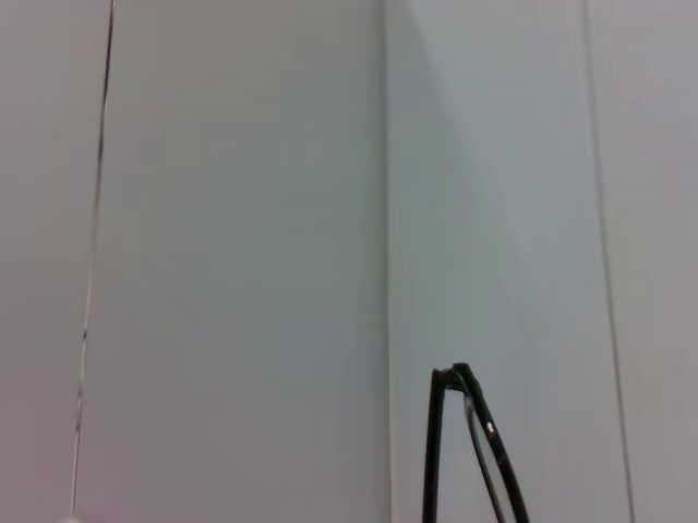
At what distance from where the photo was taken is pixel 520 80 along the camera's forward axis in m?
0.63

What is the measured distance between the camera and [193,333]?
0.70 meters

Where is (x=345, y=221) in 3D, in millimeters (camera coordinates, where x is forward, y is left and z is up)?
(725, 12, 46)

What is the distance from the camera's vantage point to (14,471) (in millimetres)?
663

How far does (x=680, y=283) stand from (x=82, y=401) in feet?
1.89

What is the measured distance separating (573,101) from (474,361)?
0.26 m

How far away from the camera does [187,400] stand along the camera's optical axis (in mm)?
691

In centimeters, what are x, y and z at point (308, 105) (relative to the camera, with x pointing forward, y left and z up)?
(72.6, 5.3, 17.4)

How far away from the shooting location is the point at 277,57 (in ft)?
2.38

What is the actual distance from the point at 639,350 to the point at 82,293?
54.0cm

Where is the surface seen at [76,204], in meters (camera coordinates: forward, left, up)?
(0.705, 0.296, 0.062)

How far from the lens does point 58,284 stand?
0.70 metres

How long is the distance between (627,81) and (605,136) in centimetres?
5.0

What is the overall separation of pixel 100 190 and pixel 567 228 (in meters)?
0.48

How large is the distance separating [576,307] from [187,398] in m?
0.40

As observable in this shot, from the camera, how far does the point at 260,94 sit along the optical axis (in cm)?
72.0

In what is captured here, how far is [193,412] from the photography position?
27.16 inches

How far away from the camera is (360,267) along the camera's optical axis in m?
0.72
